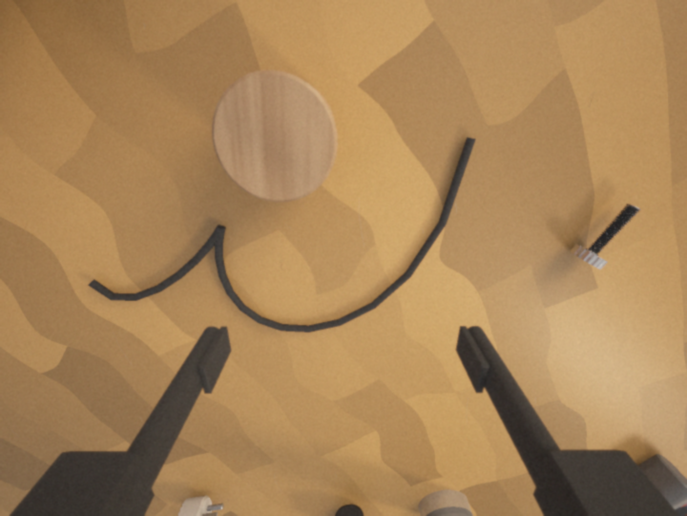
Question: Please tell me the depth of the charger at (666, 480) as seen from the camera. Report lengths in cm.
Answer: Approx. 29.1 centimeters.

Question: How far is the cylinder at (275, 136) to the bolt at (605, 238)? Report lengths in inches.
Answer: Approx. 7.8 inches.

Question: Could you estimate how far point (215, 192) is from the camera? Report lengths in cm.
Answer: Approx. 18.2 centimeters.

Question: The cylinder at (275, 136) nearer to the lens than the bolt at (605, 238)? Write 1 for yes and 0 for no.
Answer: 1

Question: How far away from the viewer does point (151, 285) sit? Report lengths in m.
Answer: Approx. 0.208 meters.

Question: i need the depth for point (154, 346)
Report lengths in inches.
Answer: Approx. 9.1 inches.

